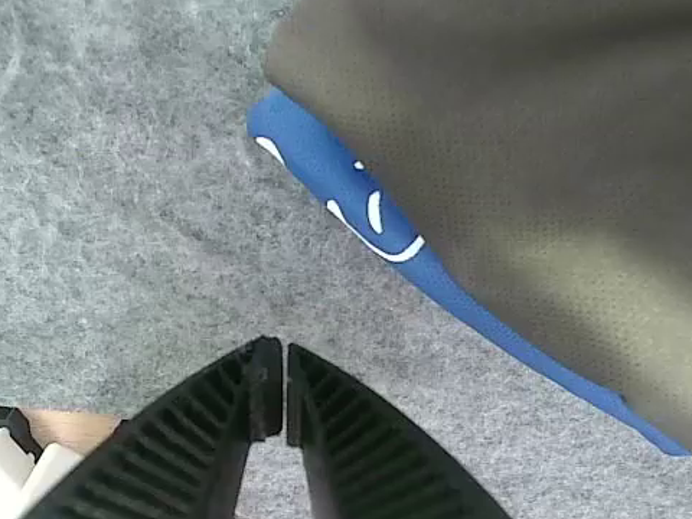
**Question:** Any idea how far the blue shirt at [352, 202] is from the olive shirt at [547, 108]?
A: 3.1 centimetres
B: 5.5 centimetres
**Answer:** B

**Question:** How far is it from point [254, 129] over to point [394, 438]?
A: 17.0 centimetres
B: 30.5 centimetres
C: 9.5 centimetres
**Answer:** C

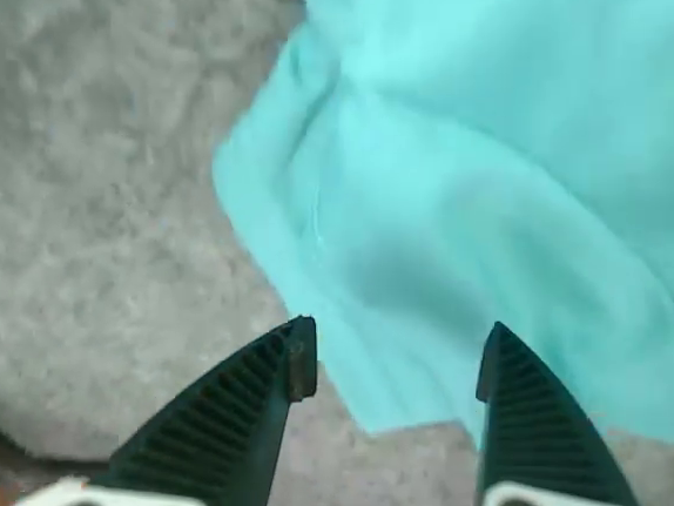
**Question:** Any idea how far point [69, 341] is from the rumpled teal sleeve at [438, 249]?
A: 13.4 centimetres
B: 6.1 centimetres
**Answer:** A

**Question:** How far is it from point [188, 254] over to point [188, 382]?
A: 43.6 centimetres
B: 22.4 centimetres
C: 5.9 centimetres
D: 11.5 centimetres
**Answer:** C

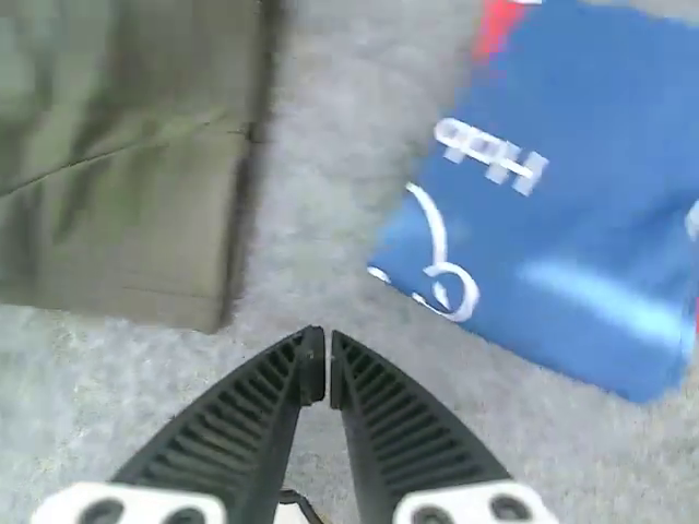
**Question:** Any idea how far the blue printed shirt at [568, 209] is from point [499, 150]?
A: 1.2 centimetres
B: 1.8 centimetres
C: 4.1 centimetres
D: 2.8 centimetres
**Answer:** C

**Question:** How far is it from point [56, 271] over to point [249, 107]?
A: 2.8 centimetres
B: 13.3 centimetres
C: 1.3 centimetres
D: 6.1 centimetres
**Answer:** B

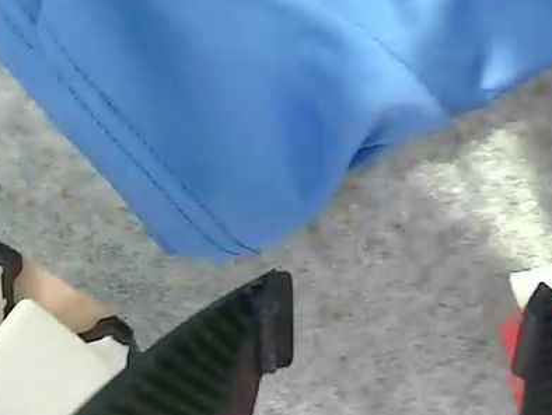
**Question:** Any idea how far the blue sleeve at [202, 91] is from point [14, 243]?
A: 10.0 centimetres
B: 19.5 centimetres
**Answer:** A

**Question:** How far is it from point [478, 6] over to point [355, 363]?
A: 24.2 centimetres
B: 14.7 centimetres
C: 8.9 centimetres
**Answer:** B

